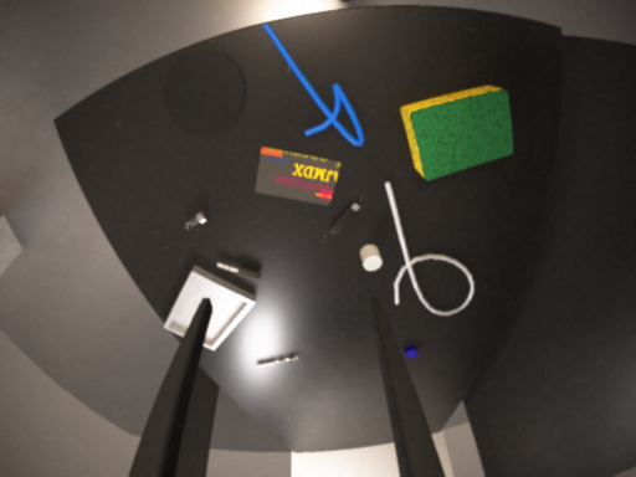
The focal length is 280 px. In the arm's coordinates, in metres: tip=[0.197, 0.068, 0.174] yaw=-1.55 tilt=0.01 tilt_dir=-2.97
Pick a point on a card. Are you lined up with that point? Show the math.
Card: at (296, 175)
Going straight down, the gripper lands at: (297, 180)
Gap right in the image ≈ -0.001 m
Gap up in the image ≈ 0.006 m
Image right, in the arm's axes = (cos(yaw), sin(yaw)) = (cos(-1.55), sin(-1.55)) = (0.021, -1.000)
Image up, in the arm's axes = (-sin(yaw), cos(yaw)) = (1.000, 0.021)
Move = gap right × image right + gap up × image up = -0.001 × (0.021, -1.000) + 0.006 × (1.000, 0.021) = (0.006, 0.001) m
New position = tip + move = (0.197, 0.068) + (0.006, 0.001) = (0.203, 0.069) m
Distance to move = √(0.006² + 0.001²) = 0.006 m
Lined up (within 0.02 m)? 0.006 < 0.02, so yes
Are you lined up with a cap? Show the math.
Cap: at (370, 257)
Going straight down, the gripper lands at: (297, 180)
Gap right in the image ≈ 0.088 m
Gap up in the image ≈ -0.090 m
Image right, in the arm's axes = (cos(yaw), sin(yaw)) = (cos(-1.55), sin(-1.55)) = (0.021, -1.000)
Image up, in the arm's axes = (-sin(yaw), cos(yaw)) = (1.000, 0.021)
Move = gap right × image right + gap up × image up = 0.088 × (0.021, -1.000) + (-0.090) × (1.000, 0.021) = (-0.088, -0.090) m
New position = tip + move = (0.197, 0.068) + (-0.088, -0.090) = (0.109, -0.022) m
Distance to move = √((-0.088)² + (-0.090)²) = 0.126 m
Lined up (within 0.02 m)? 0.126 ≥ 0.02, so no
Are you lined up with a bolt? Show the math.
Bolt: at (200, 218)
Going straight down, the gripper lands at: (297, 180)
Gap right in the image ≈ -0.114 m
Gap up in the image ≈ -0.038 m
Image right, in the arm's axes = (cos(yaw), sin(yaw)) = (cos(-1.55), sin(-1.55)) = (0.021, -1.000)
Image up, in the arm's axes = (-sin(yaw), cos(yaw)) = (1.000, 0.021)
Move = gap right × image right + gap up × image up = -0.114 × (0.021, -1.000) + (-0.038) × (1.000, 0.021) = (-0.040, 0.113) m
New position = tip + move = (0.197, 0.068) + (-0.040, 0.113) = (0.157, 0.181) m
Distance to move = √((-0.040)² + 0.113²) = 0.120 m
Lined up (within 0.02 m)? 0.120 ≥ 0.02, so no
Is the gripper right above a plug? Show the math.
Plug: at (241, 271)
Going straight down, the gripper lands at: (297, 180)
Gap right in the image ≈ -0.077 m
Gap up in the image ≈ -0.122 m
Image right, in the arm's axes = (cos(yaw), sin(yaw)) = (cos(-1.55), sin(-1.55)) = (0.021, -1.000)
Image up, in the arm's axes = (-sin(yaw), cos(yaw)) = (1.000, 0.021)
Move = gap right × image right + gap up × image up = -0.077 × (0.021, -1.000) + (-0.122) × (1.000, 0.021) = (-0.124, 0.074) m
New position = tip + move = (0.197, 0.068) + (-0.124, 0.074) = (0.073, 0.142) m
Distance to move = √((-0.124)² + 0.074²) = 0.144 m
Lined up (within 0.02 m)? 0.144 ≥ 0.02, so no
